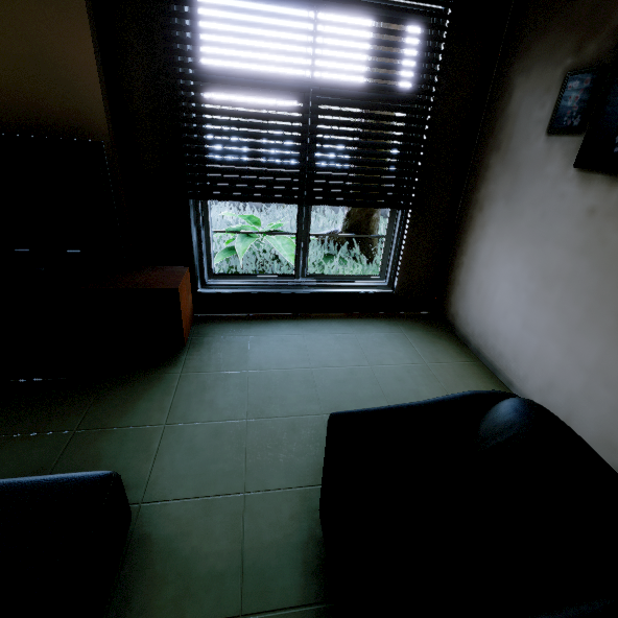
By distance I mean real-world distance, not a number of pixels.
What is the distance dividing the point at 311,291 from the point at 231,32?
6.97 ft

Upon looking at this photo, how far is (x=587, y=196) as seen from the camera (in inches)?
77.5

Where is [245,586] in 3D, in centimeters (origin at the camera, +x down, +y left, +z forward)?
(114, 26, 140)

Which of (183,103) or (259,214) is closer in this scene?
(183,103)

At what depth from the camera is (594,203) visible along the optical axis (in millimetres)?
1926

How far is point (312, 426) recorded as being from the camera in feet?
7.12

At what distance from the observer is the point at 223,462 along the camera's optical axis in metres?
1.90

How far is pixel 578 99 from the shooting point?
1994mm

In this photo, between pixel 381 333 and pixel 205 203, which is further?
pixel 381 333

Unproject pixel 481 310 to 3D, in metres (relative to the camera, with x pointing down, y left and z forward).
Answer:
(0.01, -1.53, 2.93)

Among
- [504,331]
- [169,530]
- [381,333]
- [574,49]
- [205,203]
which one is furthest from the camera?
[381,333]

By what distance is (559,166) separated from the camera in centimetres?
215

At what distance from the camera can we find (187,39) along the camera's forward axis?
2291mm

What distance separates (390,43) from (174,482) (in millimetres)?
3253

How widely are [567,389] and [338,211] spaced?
7.98 meters

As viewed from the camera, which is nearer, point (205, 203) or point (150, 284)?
point (150, 284)

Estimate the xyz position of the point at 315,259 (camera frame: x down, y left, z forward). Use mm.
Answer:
(-903, -127, 6019)

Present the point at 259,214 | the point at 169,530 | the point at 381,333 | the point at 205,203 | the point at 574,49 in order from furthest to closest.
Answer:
the point at 259,214
the point at 381,333
the point at 205,203
the point at 574,49
the point at 169,530

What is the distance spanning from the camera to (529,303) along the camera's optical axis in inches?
94.9

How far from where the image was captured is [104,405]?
2.22m

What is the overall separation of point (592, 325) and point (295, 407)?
1.90 m

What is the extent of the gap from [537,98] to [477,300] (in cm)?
157

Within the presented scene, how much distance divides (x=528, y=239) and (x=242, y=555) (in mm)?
2643
